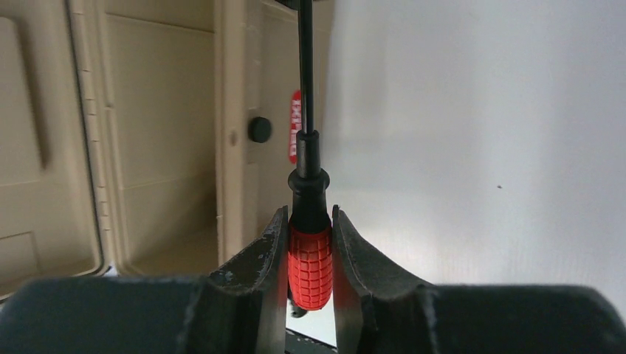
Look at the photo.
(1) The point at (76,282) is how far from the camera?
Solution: 3.3 cm
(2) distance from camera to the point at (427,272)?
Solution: 36.1 cm
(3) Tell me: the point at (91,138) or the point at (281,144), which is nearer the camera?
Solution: The point at (281,144)
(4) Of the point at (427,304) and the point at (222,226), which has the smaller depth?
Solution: The point at (427,304)
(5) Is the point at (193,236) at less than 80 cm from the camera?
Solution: Yes
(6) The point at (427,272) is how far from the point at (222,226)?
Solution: 23.5 cm
